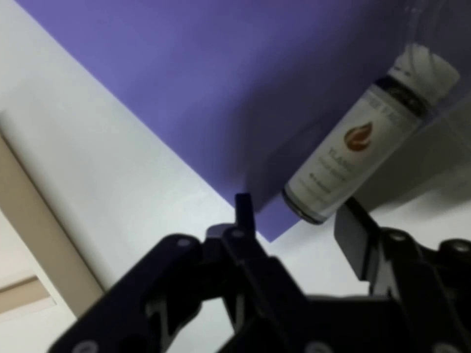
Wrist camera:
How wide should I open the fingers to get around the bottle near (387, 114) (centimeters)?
Close to 2 centimeters.

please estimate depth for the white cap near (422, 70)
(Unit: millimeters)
About 136 millimeters.

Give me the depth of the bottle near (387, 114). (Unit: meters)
I'd say 0.13 meters.

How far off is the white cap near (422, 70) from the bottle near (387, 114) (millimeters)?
Estimated: 25 millimeters.

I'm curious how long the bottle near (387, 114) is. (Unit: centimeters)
About 8 centimeters.

